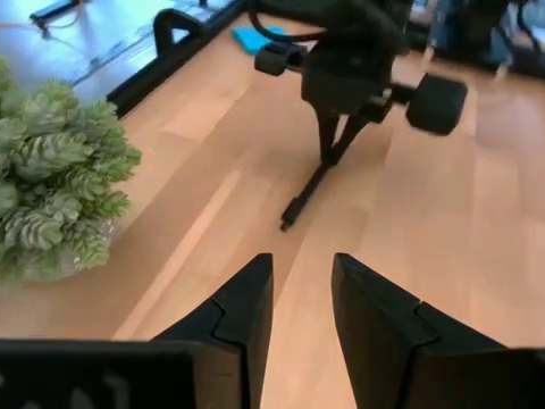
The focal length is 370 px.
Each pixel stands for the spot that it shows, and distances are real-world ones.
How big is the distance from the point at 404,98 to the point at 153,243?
242mm

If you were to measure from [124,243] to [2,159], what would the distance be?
0.431ft

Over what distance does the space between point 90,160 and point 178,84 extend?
0.266 meters

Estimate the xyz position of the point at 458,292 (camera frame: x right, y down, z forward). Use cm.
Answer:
(15.1, 7.2, 29.8)

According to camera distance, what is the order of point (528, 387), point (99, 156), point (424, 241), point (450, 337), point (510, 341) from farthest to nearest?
1. point (424, 241)
2. point (510, 341)
3. point (99, 156)
4. point (450, 337)
5. point (528, 387)

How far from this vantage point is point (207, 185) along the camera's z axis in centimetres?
35.2

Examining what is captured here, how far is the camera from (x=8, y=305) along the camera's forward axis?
256 millimetres

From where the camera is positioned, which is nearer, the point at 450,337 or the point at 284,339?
the point at 450,337

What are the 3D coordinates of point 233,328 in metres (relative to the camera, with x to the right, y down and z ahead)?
(-0.007, 0.021, 0.063)

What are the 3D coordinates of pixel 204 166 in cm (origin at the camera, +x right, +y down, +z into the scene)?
(-6.8, -3.8, 36.8)

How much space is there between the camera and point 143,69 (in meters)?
0.443

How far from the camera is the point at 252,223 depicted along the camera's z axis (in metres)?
0.326

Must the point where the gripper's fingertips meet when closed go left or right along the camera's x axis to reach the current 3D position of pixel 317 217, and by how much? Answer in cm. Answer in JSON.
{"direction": "right", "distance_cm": 3.2}

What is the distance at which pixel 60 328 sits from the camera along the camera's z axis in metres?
0.249

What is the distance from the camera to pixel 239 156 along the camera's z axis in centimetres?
38.3

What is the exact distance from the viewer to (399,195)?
366mm

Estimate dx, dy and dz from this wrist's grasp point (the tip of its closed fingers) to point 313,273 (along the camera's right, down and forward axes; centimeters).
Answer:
(2.5, 3.5, 18.8)

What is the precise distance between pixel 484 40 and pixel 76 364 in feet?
2.168

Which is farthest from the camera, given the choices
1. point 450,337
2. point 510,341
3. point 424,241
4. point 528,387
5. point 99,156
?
point 424,241

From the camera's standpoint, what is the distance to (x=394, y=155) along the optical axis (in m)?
0.407

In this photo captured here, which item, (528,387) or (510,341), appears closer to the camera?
(528,387)

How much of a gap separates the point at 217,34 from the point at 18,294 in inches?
17.60

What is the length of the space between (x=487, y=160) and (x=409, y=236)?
0.165m

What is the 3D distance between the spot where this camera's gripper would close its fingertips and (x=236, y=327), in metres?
0.048

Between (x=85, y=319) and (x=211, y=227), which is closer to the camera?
(x=85, y=319)

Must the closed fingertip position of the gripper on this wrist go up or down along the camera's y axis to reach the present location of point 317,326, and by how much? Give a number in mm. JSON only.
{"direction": "down", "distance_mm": 69}

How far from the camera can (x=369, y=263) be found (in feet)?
1.016
